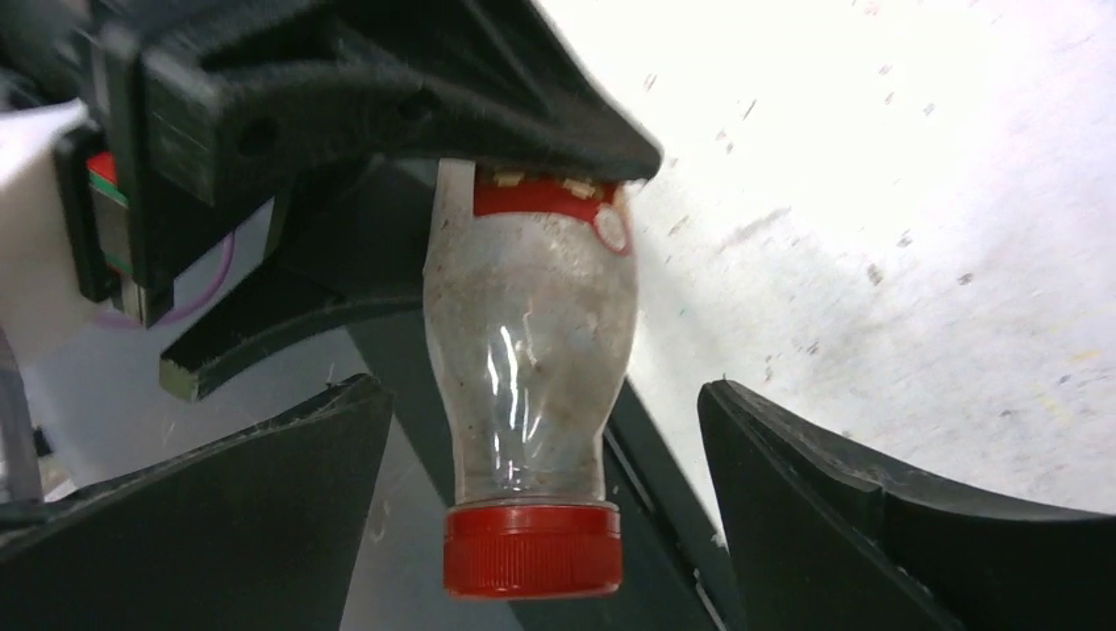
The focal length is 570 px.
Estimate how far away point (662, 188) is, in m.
0.354
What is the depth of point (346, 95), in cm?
9.7
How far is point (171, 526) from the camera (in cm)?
6.4
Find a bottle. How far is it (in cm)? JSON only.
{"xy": [528, 285], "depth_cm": 13.6}
